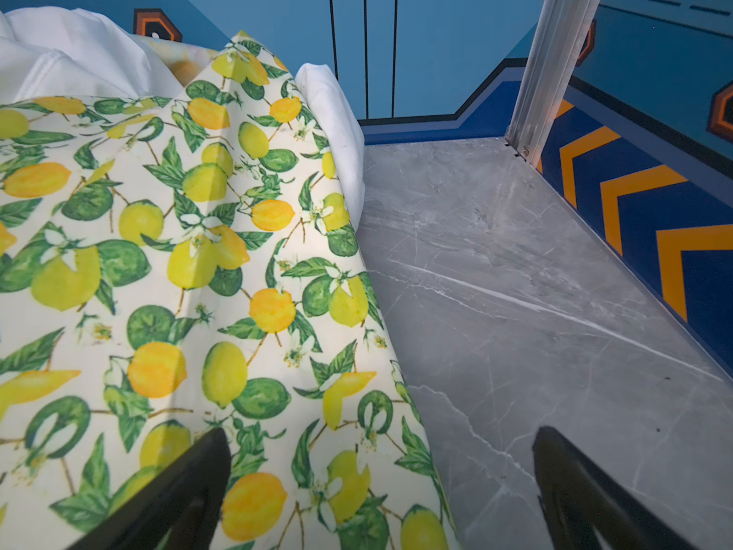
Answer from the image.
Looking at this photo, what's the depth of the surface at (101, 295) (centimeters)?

About 13.6cm

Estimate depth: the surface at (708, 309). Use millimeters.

About 248mm

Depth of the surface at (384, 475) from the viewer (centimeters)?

About 13.9cm

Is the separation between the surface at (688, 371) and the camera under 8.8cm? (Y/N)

N

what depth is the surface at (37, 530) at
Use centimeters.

About 10.9cm

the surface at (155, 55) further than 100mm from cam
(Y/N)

Y

